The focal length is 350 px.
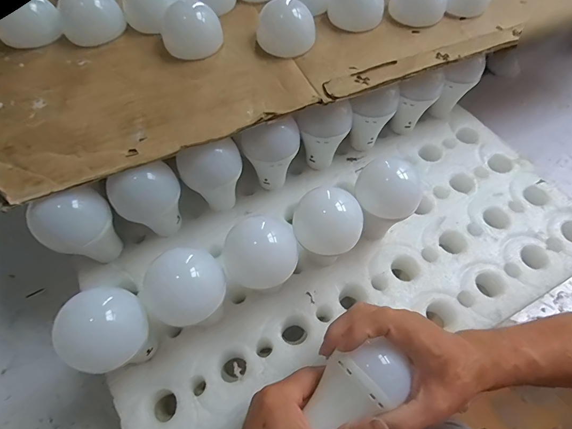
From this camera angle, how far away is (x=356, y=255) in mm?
393

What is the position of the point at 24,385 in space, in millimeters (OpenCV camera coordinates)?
(-293, 193, 392)

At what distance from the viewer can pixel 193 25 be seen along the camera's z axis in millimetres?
393

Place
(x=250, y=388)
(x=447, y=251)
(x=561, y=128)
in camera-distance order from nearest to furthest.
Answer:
1. (x=250, y=388)
2. (x=447, y=251)
3. (x=561, y=128)

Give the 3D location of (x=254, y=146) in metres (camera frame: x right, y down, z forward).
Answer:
(-0.034, -0.073, 0.387)

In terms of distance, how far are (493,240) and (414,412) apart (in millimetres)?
244

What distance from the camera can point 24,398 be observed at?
38.2cm

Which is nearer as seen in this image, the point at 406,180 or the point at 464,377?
the point at 464,377

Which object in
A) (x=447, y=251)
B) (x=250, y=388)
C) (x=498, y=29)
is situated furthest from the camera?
(x=498, y=29)

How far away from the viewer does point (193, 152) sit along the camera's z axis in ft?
1.18

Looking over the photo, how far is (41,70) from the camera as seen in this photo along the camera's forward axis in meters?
0.39

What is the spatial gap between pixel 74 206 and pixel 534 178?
0.54 metres

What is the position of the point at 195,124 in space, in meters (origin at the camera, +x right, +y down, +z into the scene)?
(-0.088, -0.087, 0.353)

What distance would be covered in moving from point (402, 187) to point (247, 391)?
243mm

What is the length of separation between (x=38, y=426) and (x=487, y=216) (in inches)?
22.06

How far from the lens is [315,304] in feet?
1.18

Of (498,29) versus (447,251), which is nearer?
(447,251)

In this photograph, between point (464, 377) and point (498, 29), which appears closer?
point (464, 377)

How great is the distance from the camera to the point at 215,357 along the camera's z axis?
33.8cm

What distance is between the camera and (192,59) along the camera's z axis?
1.304ft

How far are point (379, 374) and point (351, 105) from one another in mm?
301

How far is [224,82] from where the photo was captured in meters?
0.38

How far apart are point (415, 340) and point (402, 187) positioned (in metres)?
0.15
